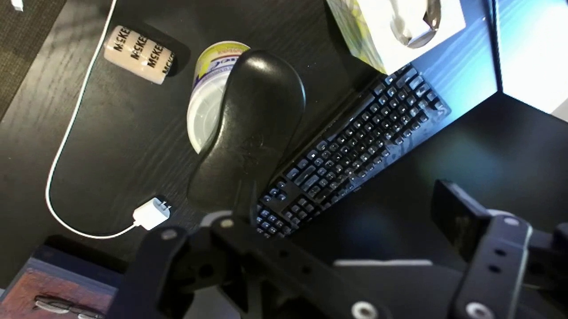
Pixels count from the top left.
The smooth black eyeglass case: how wide? Roughly is fine. Say it as you would aloud. Six centimetres.
Please work out how wide the brown packet is. Roughly is fine. Say it as you would aloud. Five centimetres.
